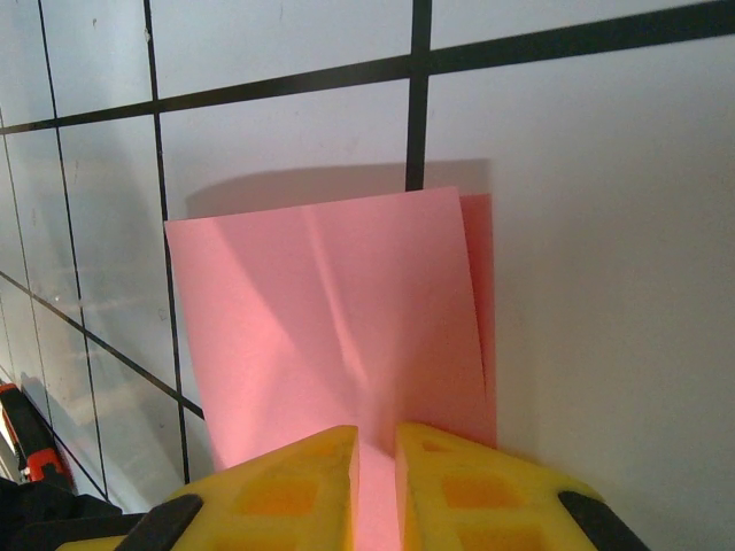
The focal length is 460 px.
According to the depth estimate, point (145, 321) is 0.174 m from the camera.
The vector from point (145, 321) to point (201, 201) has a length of 0.069 m.
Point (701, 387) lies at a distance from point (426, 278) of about 0.042 m.
